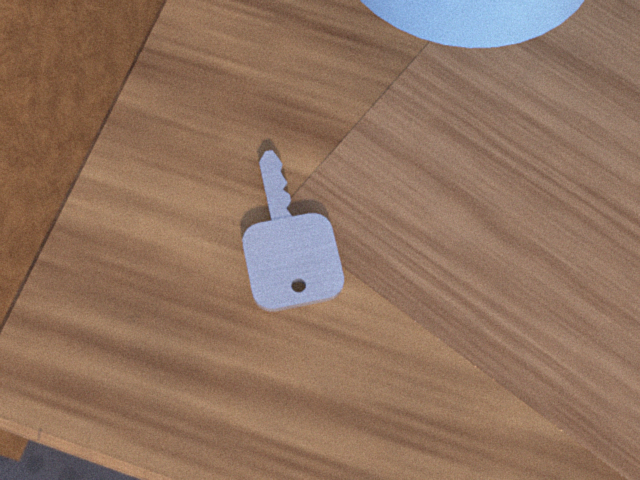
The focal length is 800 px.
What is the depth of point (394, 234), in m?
0.222
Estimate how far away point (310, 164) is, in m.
0.230
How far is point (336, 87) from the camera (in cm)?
23.9
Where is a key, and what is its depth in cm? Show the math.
Location: (290, 250)
Edge pixels: (243, 236), (327, 220)
Size in the image = sqrt((327 - 243)^2 + (236 - 220)^2) = 86 px
Actual size: about 2.4 cm
Depth = focal length * actual size / size in the image = 800 * 2.4 / 86 = 22.3 cm
